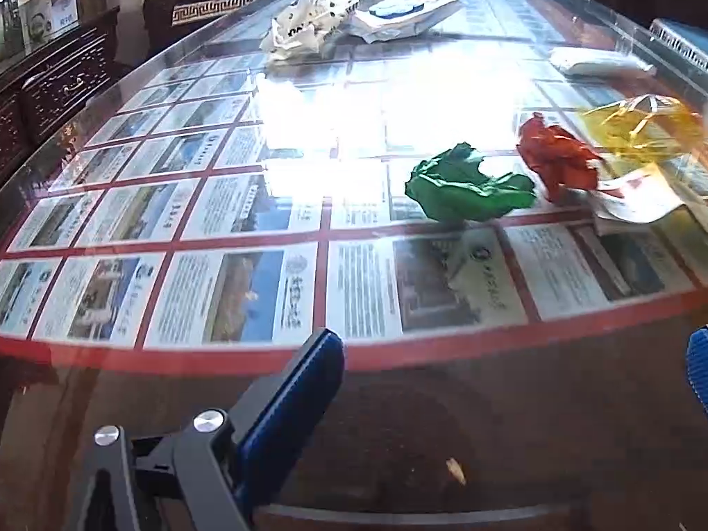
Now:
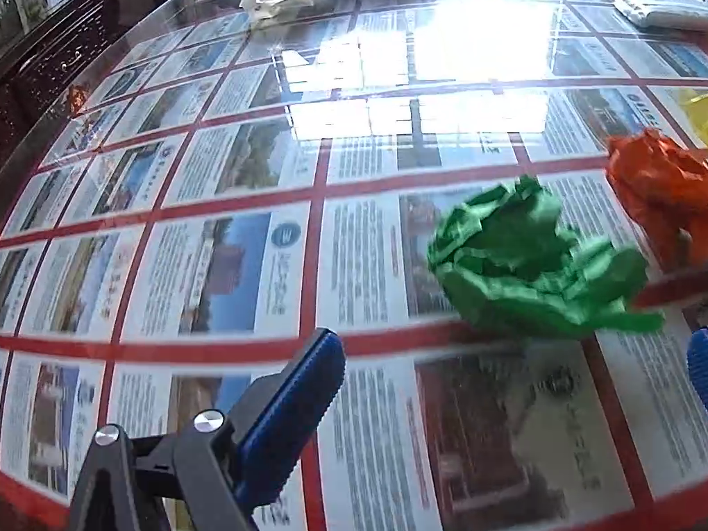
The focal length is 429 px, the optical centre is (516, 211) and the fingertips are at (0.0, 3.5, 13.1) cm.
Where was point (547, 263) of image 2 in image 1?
[474, 181]
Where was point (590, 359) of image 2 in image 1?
[501, 242]
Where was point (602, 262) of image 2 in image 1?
[504, 179]
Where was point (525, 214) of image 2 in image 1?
[462, 160]
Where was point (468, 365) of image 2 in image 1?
[425, 244]
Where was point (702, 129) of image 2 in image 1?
[594, 132]
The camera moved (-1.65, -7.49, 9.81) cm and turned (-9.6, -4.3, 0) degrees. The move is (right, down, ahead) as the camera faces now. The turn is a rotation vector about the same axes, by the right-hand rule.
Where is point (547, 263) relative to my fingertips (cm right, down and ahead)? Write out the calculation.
Match in image 1: (474, 181)
Lens distortion: small
With the camera's turn undone = (474, 181) rotated by (9.6, 4.3, 0) degrees = (506, 107)
Disparity in y = 107 − 263 = -156 px
Pixels from centre = 107 − 211 = -104 px
Depth = (focal length × move down − pixels from centre × move ahead) ÷ disparity = (429 × (-7.49) − (-104) × 9.81) ÷ (-156) = (-3213.21 − (-1020.24)) ÷ (-156) = -2192.97 ÷ (-156) = 14.1 cm
Right of the camera = (x − centre x) × depth ÷ focal length = (547 − 516) × 14.1 ÷ 429 = 1.0 cm
Down from the camera = (y − centre y) × depth ÷ focal length = (263 − 211) × 14.1 ÷ 429 = 1.7 cm
Offset = (right, down, depth) − fingertips = (1.0, 1.7, 14.1) − (0.0, 3.5, 13.1) = (1.0, -1.8, 1.0) cm
If I closed now, would that point be between the fingertips? maybe
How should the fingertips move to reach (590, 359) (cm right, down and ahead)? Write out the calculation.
Match in image 1: (501, 242)
Lens distortion: small
With the camera's turn undone = (501, 242) rotated by (9.6, 4.3, 0) degrees = (533, 170)
Disparity in y = 170 − 359 = -189 px
Pixels from centre = 170 − 211 = -41 px
Depth = (focal length × move down − pixels from centre × move ahead) ÷ disparity = (429 × (-7.49) − (-41) × 9.81) ÷ (-189) = (-3213.21 − (-402.21)) ÷ (-189) = -2811 ÷ (-189) = 14.9 cm
Right of the camera ≈ 2.7 cm
Down from the camera ≈ 5.4 cm
Offset = (right, down, depth) − fingertips = (2.7, 5.4, 14.9) − (0.0, 3.5, 13.1) = (2.7, 1.9, 1.8) cm
If I closed now, would that point be between the fingertips? no
